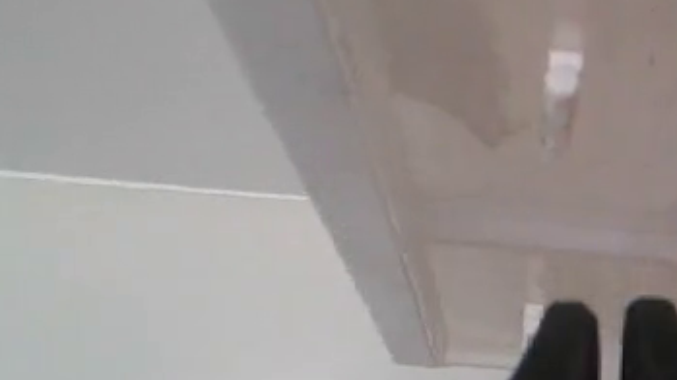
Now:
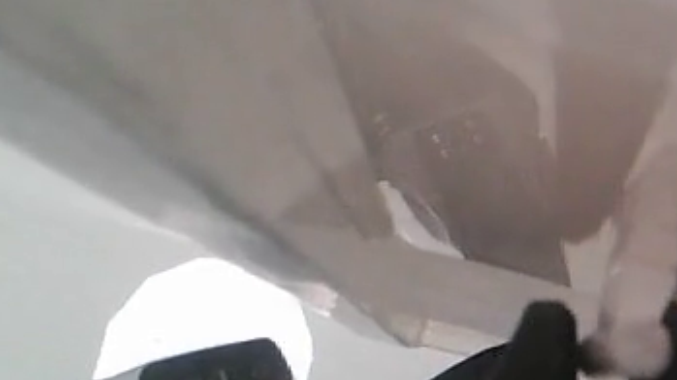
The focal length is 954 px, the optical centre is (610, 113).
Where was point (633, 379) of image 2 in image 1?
on the gripper
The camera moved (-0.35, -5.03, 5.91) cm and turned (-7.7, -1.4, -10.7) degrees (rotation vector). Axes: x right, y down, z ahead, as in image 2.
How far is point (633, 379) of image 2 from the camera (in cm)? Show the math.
In image 1: it moves with the camera, so can't triangulate
Estimated depth ≈ 9.7 cm
